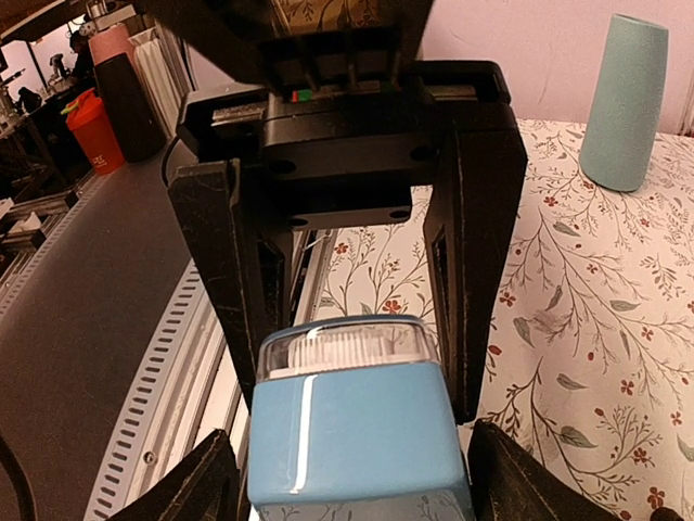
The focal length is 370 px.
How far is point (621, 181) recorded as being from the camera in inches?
14.67

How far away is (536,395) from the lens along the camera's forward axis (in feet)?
0.788

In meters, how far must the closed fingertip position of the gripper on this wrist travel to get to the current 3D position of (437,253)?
0.071

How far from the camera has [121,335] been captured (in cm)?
33.5

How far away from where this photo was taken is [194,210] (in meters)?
0.092

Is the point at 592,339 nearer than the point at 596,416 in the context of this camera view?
No

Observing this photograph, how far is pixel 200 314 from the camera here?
34.4 centimetres

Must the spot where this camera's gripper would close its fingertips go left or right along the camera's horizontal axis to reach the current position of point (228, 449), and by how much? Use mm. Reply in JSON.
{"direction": "left", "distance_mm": 34}

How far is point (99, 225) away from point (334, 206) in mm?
543

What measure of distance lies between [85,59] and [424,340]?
354.5 cm

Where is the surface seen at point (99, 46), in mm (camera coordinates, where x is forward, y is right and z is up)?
(540, -501, 425)

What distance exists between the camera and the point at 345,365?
7.1 cm

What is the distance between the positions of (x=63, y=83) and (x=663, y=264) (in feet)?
12.448

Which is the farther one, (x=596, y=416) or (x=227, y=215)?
(x=596, y=416)

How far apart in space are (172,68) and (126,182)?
240mm

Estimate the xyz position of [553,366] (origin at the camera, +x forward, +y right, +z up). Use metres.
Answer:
(0.253, 0.162, -0.085)

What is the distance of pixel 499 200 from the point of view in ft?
0.289

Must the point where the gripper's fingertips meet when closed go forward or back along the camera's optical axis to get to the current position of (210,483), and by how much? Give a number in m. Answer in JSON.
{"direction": "back", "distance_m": 0.019}

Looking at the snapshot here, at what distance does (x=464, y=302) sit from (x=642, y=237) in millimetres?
388

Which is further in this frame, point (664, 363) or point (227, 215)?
point (664, 363)

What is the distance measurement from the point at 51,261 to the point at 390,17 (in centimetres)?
63.3

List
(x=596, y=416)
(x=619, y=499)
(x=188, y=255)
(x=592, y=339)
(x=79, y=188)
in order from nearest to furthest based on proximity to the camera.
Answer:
(x=619, y=499), (x=596, y=416), (x=592, y=339), (x=188, y=255), (x=79, y=188)

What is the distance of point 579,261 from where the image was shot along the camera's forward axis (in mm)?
321

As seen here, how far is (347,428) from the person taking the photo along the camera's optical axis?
62 millimetres

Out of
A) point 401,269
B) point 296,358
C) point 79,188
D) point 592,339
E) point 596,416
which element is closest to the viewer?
point 296,358

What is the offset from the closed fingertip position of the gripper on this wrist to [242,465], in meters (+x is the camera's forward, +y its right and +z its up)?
(0.144, -0.080, -0.101)

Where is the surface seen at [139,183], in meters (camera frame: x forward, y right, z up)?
(0.576, -0.371, 0.131)
